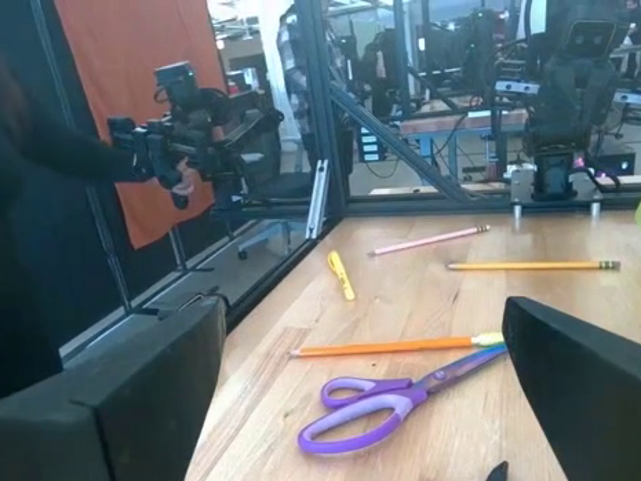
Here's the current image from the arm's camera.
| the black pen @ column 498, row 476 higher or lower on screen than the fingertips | lower |
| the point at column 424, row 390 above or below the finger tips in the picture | below |
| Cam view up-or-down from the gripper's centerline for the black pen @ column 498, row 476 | down |
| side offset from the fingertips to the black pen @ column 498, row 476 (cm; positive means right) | 9 |
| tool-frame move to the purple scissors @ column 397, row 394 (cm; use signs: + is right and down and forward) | [4, 17, 19] |
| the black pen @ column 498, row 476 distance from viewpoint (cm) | 27 |
